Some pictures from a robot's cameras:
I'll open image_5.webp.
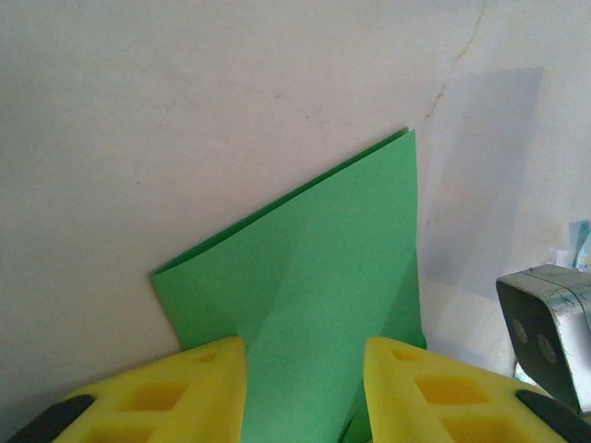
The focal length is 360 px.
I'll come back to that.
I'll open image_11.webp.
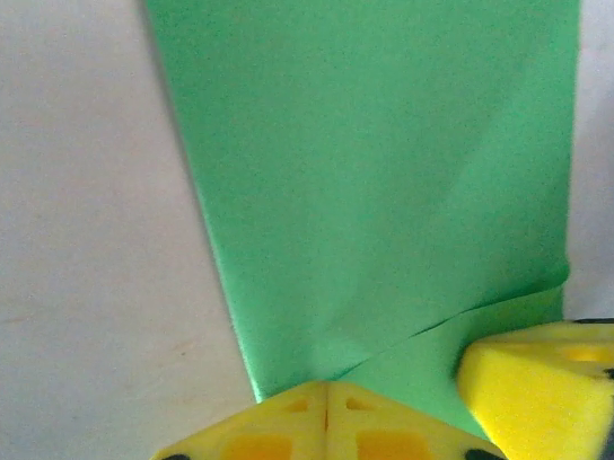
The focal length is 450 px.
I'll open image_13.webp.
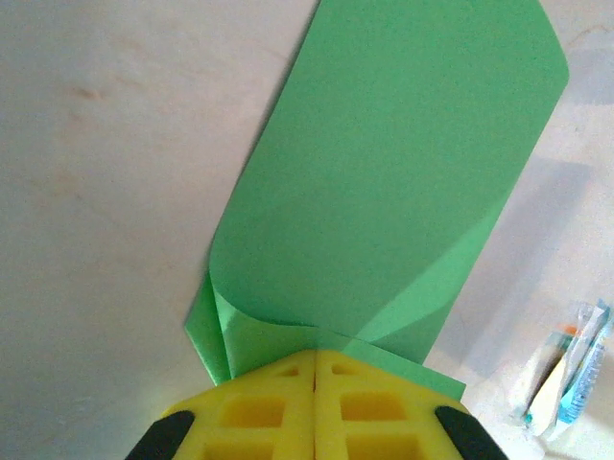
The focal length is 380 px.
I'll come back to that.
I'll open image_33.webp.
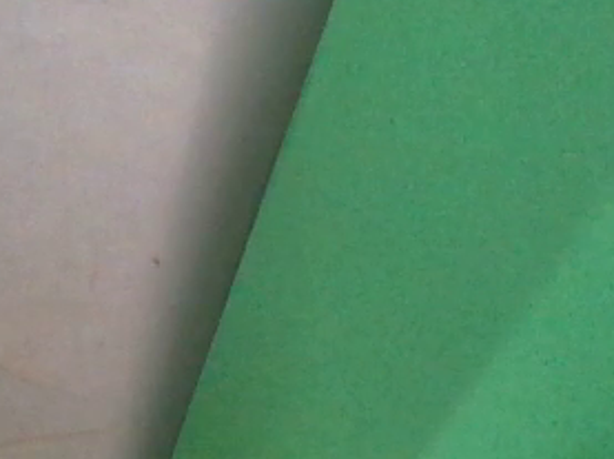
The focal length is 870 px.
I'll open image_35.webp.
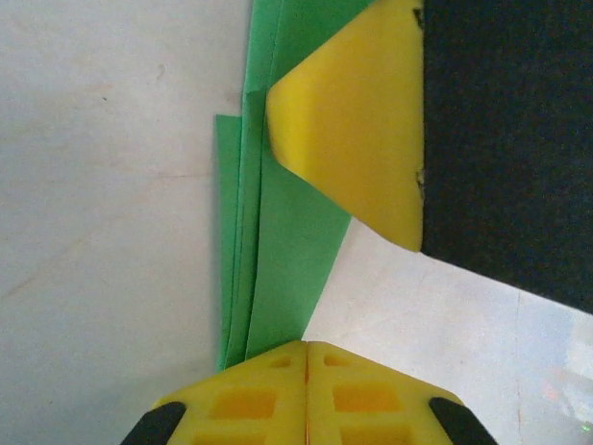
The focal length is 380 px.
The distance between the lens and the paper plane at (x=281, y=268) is 4 inches.
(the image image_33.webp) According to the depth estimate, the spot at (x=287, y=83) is 3 inches from the camera.
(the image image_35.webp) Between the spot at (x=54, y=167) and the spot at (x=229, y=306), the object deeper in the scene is the spot at (x=229, y=306).
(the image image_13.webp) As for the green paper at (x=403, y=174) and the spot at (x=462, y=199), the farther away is the spot at (x=462, y=199).
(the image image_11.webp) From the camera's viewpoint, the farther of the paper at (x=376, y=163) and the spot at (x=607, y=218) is the spot at (x=607, y=218).
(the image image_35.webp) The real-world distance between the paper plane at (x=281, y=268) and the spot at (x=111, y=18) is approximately 2 inches.
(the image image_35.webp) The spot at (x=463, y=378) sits 6 inches from the camera.
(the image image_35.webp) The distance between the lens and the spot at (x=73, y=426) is 3 inches.
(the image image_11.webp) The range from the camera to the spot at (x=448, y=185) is 4 inches.
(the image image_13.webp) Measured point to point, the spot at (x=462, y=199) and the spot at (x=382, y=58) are 2 inches apart.
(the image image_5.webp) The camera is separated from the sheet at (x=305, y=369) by 5 inches.
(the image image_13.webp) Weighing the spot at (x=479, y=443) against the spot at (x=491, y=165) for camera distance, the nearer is the spot at (x=479, y=443).
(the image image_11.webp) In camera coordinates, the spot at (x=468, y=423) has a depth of 5 inches.
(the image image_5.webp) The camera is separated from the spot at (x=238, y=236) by 3 inches.
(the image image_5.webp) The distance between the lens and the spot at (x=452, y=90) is 6 inches.
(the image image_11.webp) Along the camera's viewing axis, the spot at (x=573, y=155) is 5 inches out.
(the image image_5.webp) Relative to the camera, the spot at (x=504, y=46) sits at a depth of 7 inches.
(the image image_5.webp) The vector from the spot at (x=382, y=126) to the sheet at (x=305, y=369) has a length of 3 inches.
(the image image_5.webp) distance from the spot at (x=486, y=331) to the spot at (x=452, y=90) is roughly 7 inches
